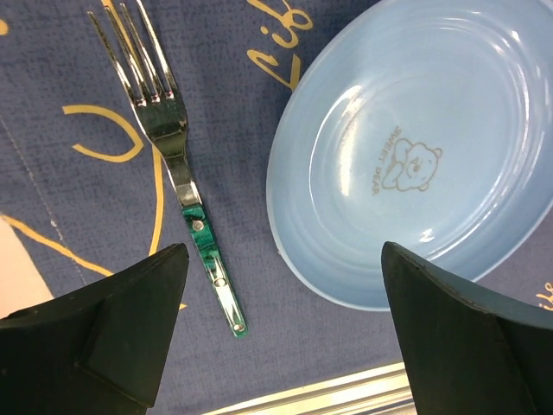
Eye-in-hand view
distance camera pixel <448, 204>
Maybe 236 mm.
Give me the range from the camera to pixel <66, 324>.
Looks like 68 mm.
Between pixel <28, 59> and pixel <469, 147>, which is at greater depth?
Probably pixel <469, 147>.
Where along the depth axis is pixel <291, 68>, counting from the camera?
173 mm from the camera.
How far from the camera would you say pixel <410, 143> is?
Pixel <410, 143> sits about 207 mm away.
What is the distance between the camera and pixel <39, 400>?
Pixel <39, 400> sits about 65 mm away.
